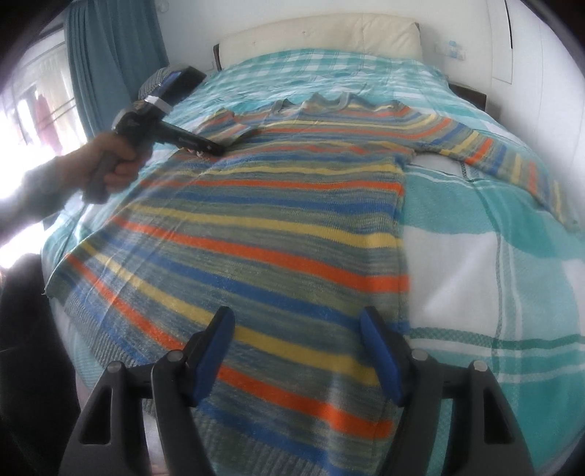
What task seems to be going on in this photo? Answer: Folding or handling a garment
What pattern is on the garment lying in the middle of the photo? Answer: It has horizontal stripes in orange, yellow, blue and olive-grey.
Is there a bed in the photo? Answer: Yes, there is a bed in the photo.
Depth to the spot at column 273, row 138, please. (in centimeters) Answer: 29
